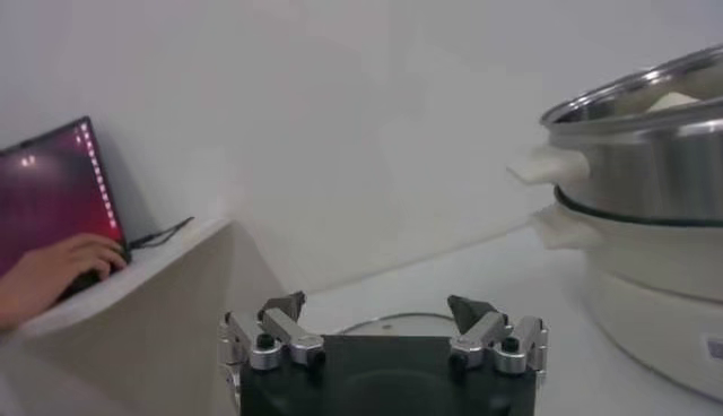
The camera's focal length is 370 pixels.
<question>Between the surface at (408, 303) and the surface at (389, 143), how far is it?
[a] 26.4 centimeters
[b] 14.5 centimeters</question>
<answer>a</answer>
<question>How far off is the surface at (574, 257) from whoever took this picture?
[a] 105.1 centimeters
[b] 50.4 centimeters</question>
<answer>b</answer>
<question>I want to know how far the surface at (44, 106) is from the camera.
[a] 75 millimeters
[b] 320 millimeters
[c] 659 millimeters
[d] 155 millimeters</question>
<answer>c</answer>
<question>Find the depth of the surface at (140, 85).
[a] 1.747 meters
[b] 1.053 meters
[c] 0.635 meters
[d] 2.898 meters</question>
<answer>c</answer>
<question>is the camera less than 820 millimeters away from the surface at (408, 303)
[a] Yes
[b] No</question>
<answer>a</answer>
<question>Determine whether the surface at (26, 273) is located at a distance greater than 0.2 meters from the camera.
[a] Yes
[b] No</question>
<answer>a</answer>
